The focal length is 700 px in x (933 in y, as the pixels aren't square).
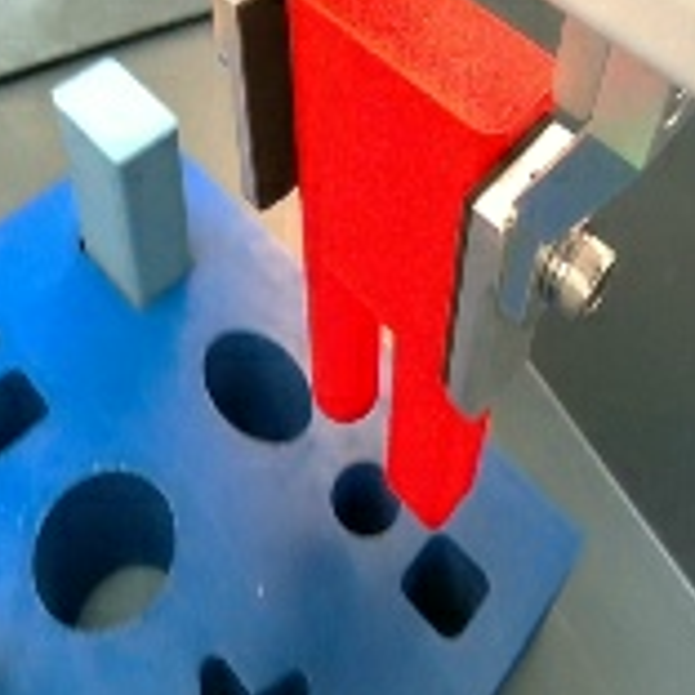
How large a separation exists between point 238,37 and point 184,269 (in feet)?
0.474

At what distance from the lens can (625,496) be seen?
0.293 metres

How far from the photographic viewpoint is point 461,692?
19.6 cm

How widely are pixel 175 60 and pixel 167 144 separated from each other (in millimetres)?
213

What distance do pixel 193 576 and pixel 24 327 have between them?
102 mm

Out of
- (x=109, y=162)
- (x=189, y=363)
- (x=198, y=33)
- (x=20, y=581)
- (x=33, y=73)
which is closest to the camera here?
(x=20, y=581)

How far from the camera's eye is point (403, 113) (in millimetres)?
119

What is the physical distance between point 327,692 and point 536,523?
81mm

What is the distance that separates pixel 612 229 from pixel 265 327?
0.146 m

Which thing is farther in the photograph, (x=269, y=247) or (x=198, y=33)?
(x=198, y=33)

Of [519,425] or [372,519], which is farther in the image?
[519,425]

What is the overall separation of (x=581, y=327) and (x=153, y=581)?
0.639 feet

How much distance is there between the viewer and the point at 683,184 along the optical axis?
0.262 meters

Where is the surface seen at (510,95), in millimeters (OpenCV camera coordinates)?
(26, -30, 112)

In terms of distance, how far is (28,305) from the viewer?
258mm

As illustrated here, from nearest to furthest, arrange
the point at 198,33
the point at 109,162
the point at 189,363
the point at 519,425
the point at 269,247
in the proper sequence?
the point at 109,162 → the point at 189,363 → the point at 269,247 → the point at 519,425 → the point at 198,33

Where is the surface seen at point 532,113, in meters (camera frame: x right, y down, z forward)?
(0.029, -0.027, 0.110)

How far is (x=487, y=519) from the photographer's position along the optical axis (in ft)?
0.741

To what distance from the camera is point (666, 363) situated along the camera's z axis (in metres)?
0.275

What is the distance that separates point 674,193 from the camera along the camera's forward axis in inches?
10.44

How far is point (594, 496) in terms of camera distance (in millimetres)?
292

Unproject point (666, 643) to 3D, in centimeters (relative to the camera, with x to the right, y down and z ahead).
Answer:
(12.2, 8.5, 26.0)
